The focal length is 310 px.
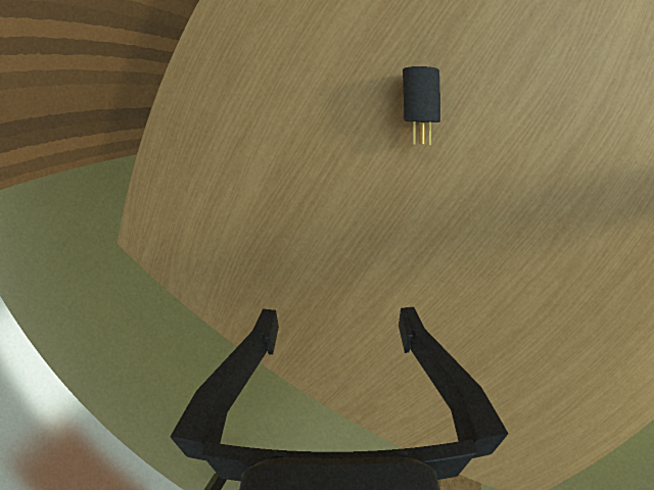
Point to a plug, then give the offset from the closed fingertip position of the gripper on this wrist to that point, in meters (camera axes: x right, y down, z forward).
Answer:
(421, 98), offset (0.064, -0.145, 0.053)

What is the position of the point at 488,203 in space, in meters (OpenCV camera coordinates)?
(0.144, -0.037, 0.253)

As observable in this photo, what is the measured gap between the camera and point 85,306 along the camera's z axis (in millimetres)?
1783

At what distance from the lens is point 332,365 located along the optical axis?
1.207ft

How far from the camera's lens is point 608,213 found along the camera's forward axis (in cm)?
21.7

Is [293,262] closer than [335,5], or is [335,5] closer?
[335,5]

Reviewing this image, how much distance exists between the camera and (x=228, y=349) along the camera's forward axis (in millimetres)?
1413

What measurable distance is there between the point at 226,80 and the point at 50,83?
0.353m

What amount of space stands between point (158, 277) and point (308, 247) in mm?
240

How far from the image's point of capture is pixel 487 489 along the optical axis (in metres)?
1.355

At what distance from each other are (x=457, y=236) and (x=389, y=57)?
6.72 inches

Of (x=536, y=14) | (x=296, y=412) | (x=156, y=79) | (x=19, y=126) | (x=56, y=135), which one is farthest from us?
(x=296, y=412)

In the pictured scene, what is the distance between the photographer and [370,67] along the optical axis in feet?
0.790

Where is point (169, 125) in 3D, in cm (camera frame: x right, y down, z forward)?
(-18.2, -13.9, 31.4)

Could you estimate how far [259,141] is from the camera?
0.293 m

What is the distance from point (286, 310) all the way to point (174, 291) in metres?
0.175

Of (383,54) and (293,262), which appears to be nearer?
(383,54)

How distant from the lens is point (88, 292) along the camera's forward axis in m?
1.693
